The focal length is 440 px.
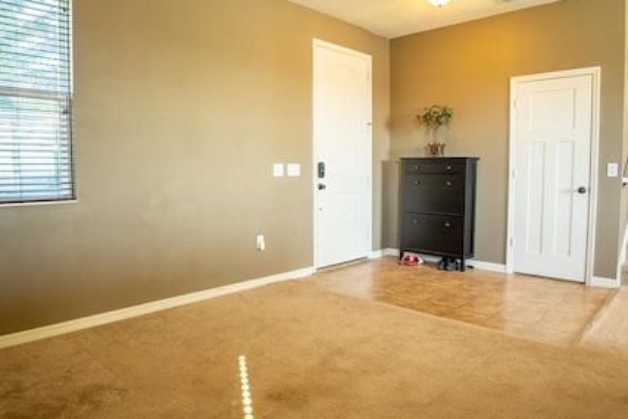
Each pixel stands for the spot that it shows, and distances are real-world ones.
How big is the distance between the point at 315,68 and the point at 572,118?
260cm

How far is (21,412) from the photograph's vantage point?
6.68 ft

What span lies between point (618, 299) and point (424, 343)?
2.17 m

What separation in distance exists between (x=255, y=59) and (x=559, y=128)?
3067 millimetres

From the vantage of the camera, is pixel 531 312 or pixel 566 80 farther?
pixel 566 80

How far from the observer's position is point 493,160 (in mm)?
4879

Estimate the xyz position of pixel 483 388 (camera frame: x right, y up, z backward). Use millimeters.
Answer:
(839, -887, -2228)

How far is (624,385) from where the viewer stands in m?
2.26

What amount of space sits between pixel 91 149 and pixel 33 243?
2.36 ft

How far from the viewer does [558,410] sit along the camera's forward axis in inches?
80.0

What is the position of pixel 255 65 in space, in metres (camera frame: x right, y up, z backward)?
(-0.54, 1.33, -4.04)

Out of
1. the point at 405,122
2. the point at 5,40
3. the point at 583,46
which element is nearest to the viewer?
the point at 5,40

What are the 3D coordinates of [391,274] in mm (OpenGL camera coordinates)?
(827, -681, -4724)

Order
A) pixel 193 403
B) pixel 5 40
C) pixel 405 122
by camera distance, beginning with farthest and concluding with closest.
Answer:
pixel 405 122 > pixel 5 40 > pixel 193 403

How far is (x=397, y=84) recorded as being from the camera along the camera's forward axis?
18.2 feet

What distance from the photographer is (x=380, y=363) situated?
8.28ft

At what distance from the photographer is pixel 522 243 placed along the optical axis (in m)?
4.73

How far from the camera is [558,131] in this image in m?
4.43

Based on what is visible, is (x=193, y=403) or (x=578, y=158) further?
(x=578, y=158)

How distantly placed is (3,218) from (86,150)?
0.65 m

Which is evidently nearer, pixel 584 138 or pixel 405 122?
pixel 584 138

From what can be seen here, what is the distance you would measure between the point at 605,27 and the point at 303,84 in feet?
9.39

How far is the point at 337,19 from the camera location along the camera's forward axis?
4.83 m
